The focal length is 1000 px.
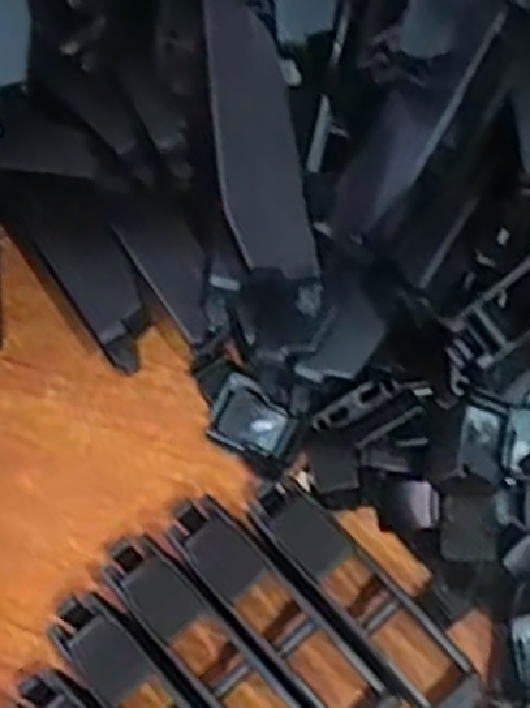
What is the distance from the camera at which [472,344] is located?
235 millimetres

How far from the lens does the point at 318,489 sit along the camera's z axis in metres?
0.257

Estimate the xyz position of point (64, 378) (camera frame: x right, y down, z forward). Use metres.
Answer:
(-0.055, 0.007, 0.280)

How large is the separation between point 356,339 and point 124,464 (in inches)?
2.75

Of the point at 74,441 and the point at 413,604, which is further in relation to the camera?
the point at 74,441

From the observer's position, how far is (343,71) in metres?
0.248

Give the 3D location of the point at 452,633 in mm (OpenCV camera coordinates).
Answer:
(47, 70, 243)

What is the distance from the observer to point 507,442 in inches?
9.40

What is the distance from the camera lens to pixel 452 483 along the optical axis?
0.781 ft

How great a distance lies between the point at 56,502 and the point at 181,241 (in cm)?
7.6

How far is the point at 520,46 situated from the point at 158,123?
0.294ft

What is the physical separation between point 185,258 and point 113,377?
1.54 inches

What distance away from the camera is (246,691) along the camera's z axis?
0.244 metres

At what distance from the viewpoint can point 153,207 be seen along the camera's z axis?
271mm

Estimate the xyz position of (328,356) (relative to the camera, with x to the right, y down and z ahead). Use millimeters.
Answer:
(16, 1, 257)

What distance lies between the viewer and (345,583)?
0.818 ft

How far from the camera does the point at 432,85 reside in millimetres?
232

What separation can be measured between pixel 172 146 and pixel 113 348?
0.053 meters

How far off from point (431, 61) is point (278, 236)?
2.06 inches

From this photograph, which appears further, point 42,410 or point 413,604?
point 42,410
